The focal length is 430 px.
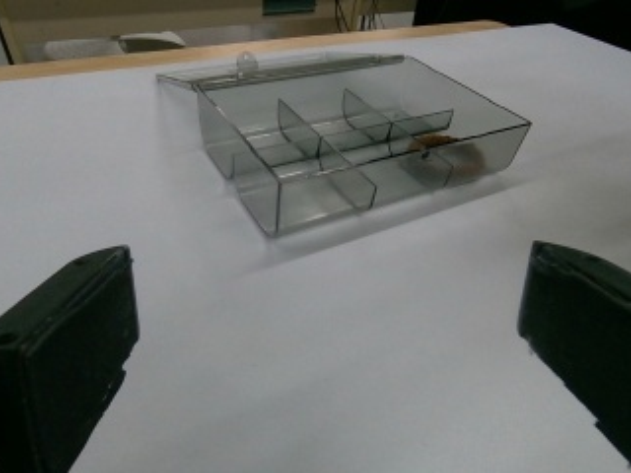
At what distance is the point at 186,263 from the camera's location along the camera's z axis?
21.8 centimetres

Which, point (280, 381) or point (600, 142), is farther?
point (600, 142)

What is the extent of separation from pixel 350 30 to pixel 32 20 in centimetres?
106.4

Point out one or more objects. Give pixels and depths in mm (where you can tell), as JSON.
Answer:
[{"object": "bracelet", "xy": [442, 156]}, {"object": "box", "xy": [298, 211], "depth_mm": 225}]

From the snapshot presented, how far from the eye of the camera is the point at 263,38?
1.51m

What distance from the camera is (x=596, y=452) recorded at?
0.564ft

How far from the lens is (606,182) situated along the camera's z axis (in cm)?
32.6

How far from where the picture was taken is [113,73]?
37.7 centimetres

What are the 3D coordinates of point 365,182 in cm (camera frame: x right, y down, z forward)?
(2.7, -2.9, 23.6)

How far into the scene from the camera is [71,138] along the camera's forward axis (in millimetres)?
292

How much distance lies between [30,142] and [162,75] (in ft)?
0.44

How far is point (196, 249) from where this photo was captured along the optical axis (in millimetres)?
226

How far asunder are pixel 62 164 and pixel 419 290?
236mm

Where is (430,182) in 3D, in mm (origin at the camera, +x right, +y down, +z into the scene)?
(72, -34, 275)

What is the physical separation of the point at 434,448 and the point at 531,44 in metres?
0.57

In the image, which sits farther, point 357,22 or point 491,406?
point 357,22

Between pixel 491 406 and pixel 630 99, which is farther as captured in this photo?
pixel 630 99

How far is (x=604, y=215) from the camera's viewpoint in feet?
0.96
